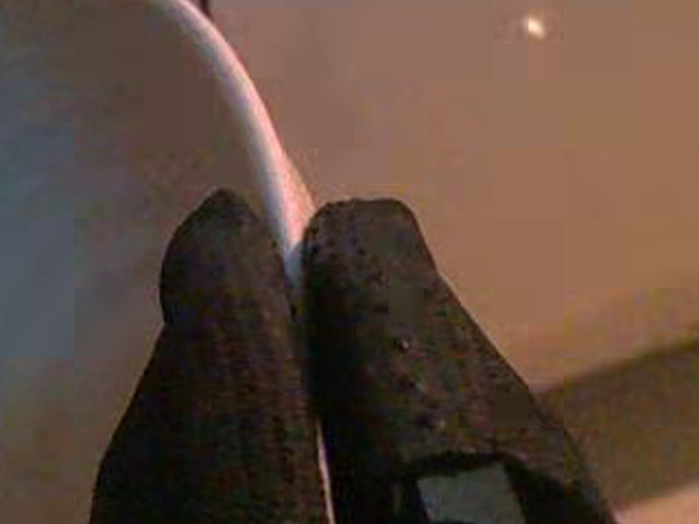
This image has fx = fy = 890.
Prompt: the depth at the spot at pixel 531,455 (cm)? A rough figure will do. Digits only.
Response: 6

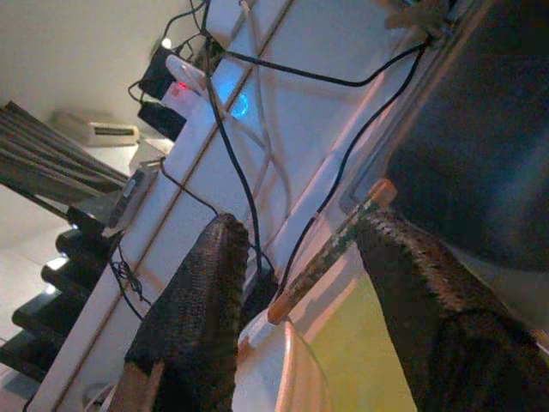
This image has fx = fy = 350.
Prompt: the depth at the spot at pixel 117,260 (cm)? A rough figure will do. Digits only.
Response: 51

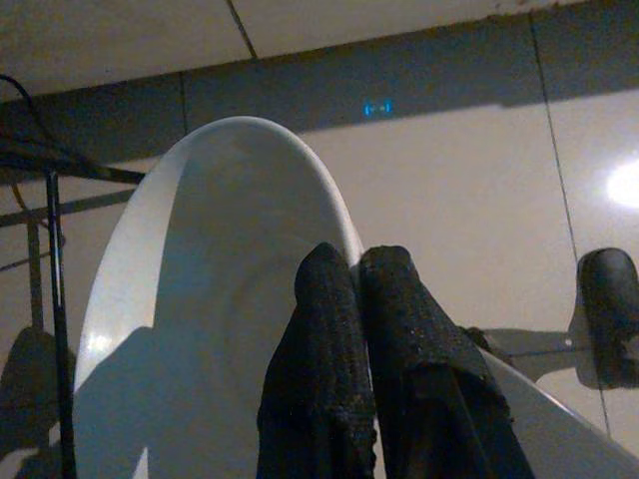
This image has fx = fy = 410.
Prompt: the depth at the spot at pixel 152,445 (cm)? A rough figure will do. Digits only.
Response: 18

